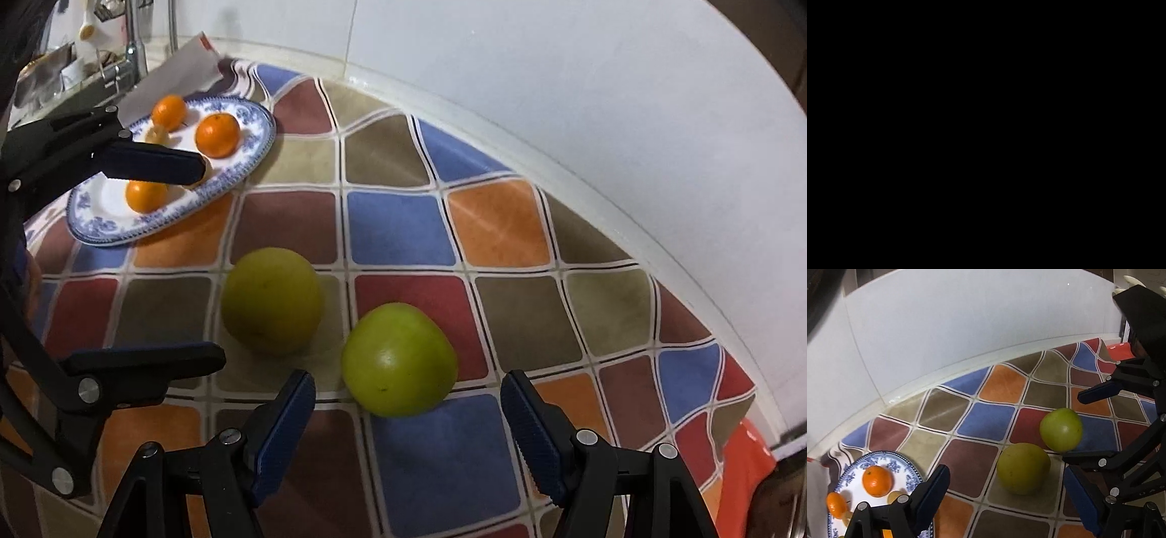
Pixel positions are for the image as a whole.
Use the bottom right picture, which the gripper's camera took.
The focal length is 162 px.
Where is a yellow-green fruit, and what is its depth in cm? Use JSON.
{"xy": [1023, 467], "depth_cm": 12.7}
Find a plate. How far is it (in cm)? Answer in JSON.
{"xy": [908, 469], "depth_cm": 16.5}
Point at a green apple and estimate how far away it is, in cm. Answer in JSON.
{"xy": [1061, 429], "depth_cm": 15.7}
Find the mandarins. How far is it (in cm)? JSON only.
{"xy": [876, 481], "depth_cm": 13.5}
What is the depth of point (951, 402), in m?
0.242
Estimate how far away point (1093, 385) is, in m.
0.274
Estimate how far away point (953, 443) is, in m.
0.205
